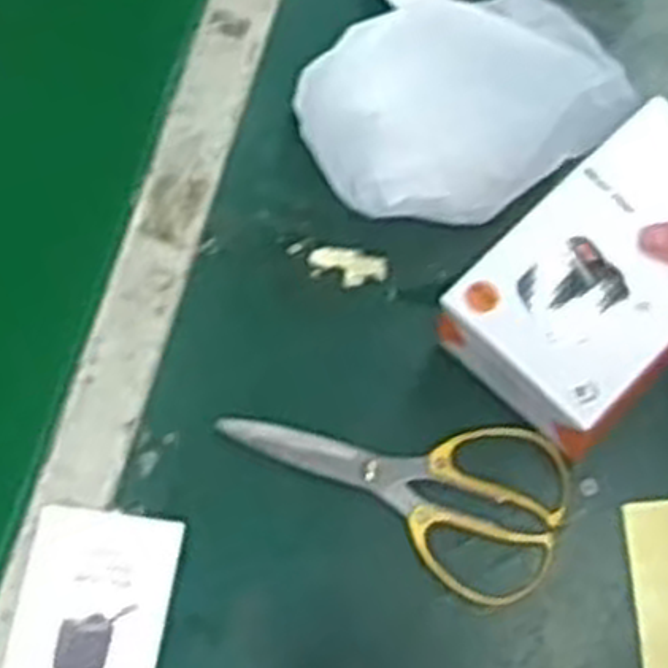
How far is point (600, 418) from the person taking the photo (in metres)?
0.580

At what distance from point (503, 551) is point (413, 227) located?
7.24 inches

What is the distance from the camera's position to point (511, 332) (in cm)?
59.6

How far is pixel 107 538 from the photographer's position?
0.645 m

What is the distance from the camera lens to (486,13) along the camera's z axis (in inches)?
26.65

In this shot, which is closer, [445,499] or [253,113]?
[445,499]

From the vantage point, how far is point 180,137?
2.351ft

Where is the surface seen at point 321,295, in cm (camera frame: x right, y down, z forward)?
(-0.6, -2.1, 68.3)

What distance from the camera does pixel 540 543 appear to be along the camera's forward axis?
0.628 metres

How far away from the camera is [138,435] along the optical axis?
0.663 m

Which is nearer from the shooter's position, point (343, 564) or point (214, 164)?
point (343, 564)

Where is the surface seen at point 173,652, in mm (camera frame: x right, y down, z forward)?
(-77, 155, 629)

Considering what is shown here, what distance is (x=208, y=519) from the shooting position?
647 millimetres

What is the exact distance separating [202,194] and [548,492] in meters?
0.255

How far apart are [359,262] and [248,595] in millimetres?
186

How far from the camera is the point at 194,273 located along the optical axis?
69.0 cm

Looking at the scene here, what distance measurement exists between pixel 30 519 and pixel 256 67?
283 mm

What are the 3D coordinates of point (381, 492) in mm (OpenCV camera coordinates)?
(25, 81, 642)

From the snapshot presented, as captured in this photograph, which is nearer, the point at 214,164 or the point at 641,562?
the point at 641,562

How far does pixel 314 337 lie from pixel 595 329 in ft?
0.526

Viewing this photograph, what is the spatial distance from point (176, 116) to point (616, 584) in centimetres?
36.0
